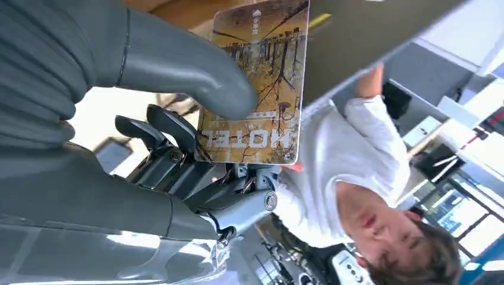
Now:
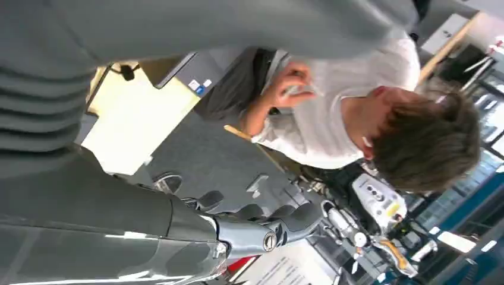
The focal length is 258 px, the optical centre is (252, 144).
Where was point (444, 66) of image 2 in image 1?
[420, 158]
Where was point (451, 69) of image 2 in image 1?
[425, 161]
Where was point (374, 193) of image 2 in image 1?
[353, 272]
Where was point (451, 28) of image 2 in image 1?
[427, 127]
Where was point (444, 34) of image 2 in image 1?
[421, 131]
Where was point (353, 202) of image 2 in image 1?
[331, 279]
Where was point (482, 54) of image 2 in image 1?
[452, 154]
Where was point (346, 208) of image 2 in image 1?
[322, 284]
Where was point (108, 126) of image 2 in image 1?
[137, 161]
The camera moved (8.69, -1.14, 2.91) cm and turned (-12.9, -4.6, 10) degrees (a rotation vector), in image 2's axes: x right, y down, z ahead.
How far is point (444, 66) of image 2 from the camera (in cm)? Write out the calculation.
Same point in image 1: (420, 158)
Lens distortion: small
Without the rotation = (420, 158) rotated by (12.9, 4.6, -10) degrees = (451, 65)
Shift in x = 451 − 444 = 7 px, too small to triangulate
Estimated depth ≈ 252.0 cm
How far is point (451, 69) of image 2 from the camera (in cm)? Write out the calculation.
Same point in image 1: (425, 161)
Lens distortion: small
Without the rotation = (425, 161) rotated by (12.9, 4.6, -10) degrees = (457, 67)
Shift in x = 457 − 451 = 6 px, too small to triangulate
Estimated depth ≈ 250.4 cm
